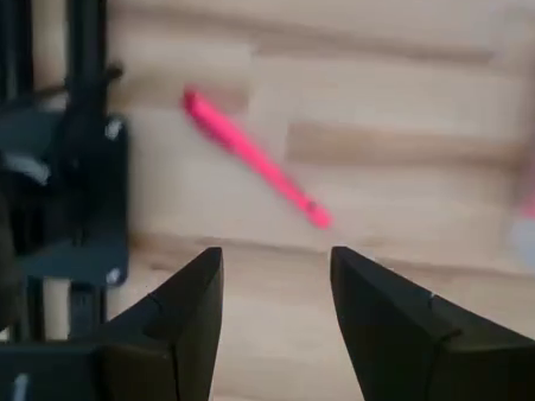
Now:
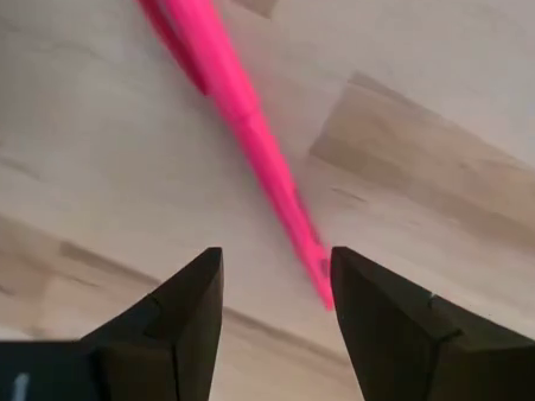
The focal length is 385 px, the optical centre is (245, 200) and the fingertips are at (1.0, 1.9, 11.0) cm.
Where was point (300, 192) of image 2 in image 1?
[288, 178]
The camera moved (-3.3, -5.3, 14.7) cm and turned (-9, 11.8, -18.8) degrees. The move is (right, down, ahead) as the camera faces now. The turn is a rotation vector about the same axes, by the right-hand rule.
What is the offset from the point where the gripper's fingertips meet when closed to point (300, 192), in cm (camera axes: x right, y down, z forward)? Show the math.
In image 1: (288, 178)
Lens distortion: small
Corrected for the turn = (288, 178) rotated by (9, -11.8, 18.8) degrees = (225, 120)
Parallax in x = 225 - 300 = -75 px
Pixels from centre = 225 - 245 = -20 px
Depth = (focal length · move right - pixels from centre · move ahead) / parallax = (385 · (-3.3) - (-20) · 14.7) / (-75) = (-1270.5 - (-294)) / (-75) = -976.5 / (-75) = 13.0 cm
Right of the camera = (x - centre x) · depth / focal length = (300 - 245) · 13.0 / 385 = 1.9 cm
Down from the camera = (y - centre y) · depth / focal length = (192 - 200) · 13.0 / 385 = -0.3 cm
From the fingertips = (right, down, depth) - fingertips = (1.9, -0.3, 13.0) - (1.0, 1.9, 11.0) = (0.9, -2.2, 2.0) cm
Would closing now pinch that exact spot? no
